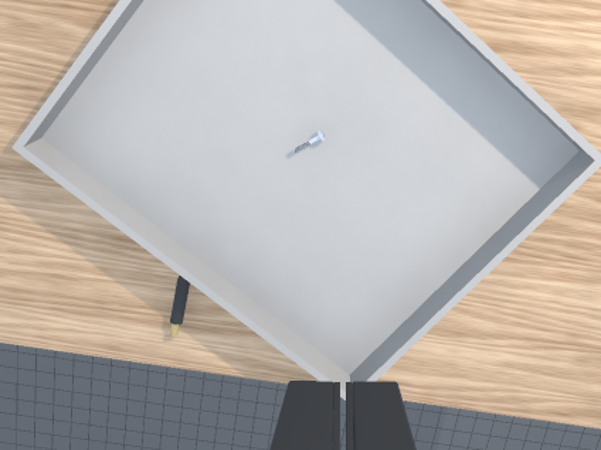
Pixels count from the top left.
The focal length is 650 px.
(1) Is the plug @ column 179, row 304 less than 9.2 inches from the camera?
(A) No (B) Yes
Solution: (A)
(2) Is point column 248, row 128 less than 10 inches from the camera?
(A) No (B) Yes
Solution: (A)
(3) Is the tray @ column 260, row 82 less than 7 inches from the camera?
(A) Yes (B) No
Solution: (B)
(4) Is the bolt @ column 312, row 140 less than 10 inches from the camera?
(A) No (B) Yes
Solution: (A)
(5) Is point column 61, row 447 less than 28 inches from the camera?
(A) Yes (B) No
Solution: (B)
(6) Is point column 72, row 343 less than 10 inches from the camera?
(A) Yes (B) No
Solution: (B)
